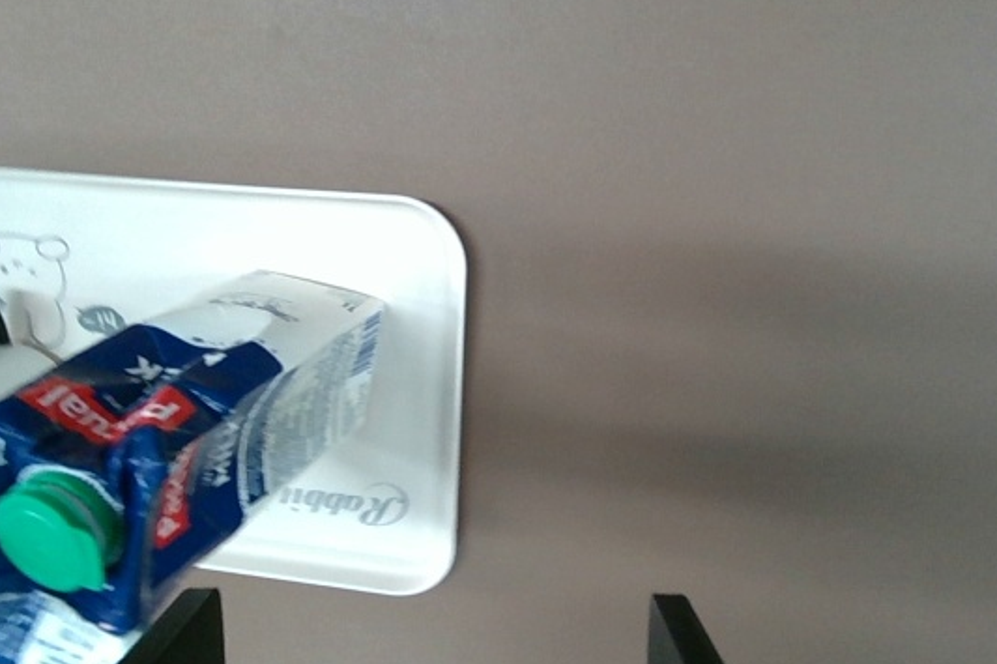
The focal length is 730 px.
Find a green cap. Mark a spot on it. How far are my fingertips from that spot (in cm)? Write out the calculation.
Where the fingertips would meet: at (443, 612), depth ≈ 16.4 cm
Green cap: at (51, 522), depth ≈ 18.3 cm
Ahead = object depth − fingertip depth = 18.3 − 16.4 = 1.9 cm
Right of the fingertips ≈ -10.1 cm
Down from the fingertips ≈ -1.5 cm
Distance = √(ahead² + right² + down²) = √(1.9² + (-10.1)² + (-1.5)²) = 10.4 cm
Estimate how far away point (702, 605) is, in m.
0.386
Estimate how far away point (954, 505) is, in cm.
35.0
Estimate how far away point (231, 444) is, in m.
0.237
